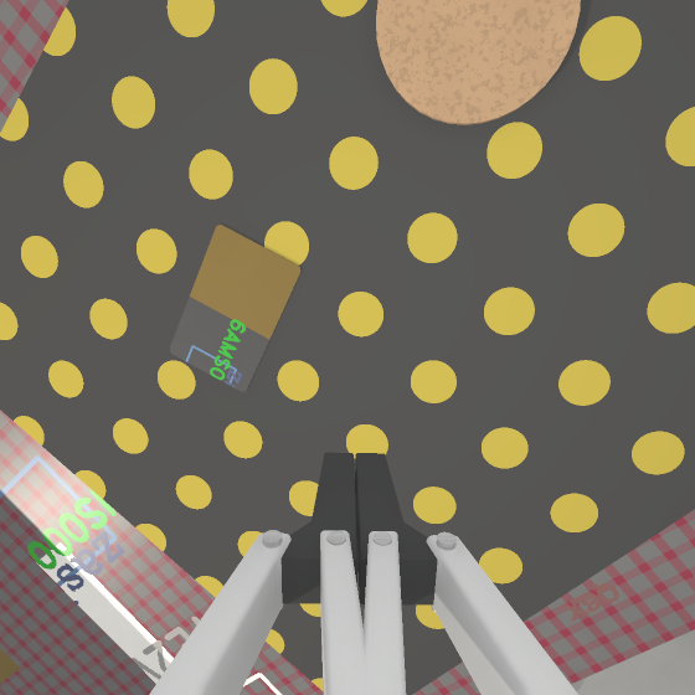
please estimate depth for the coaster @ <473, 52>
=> roughly 22.0 cm
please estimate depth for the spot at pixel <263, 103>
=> roughly 24.6 cm
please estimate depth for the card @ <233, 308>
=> roughly 27.8 cm
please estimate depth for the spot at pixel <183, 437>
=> roughly 30.9 cm
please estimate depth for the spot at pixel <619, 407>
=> roughly 25.5 cm
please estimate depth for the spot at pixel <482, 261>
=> roughly 24.8 cm
